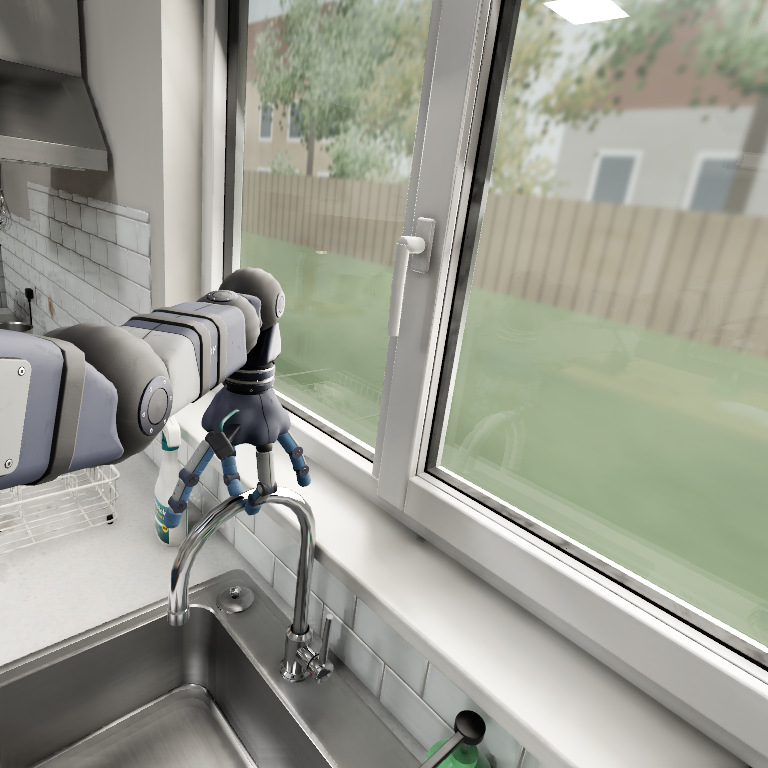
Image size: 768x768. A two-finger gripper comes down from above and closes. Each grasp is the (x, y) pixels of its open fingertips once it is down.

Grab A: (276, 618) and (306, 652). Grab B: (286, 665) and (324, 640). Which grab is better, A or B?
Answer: B

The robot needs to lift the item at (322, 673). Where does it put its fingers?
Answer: [[304, 605], [333, 638]]

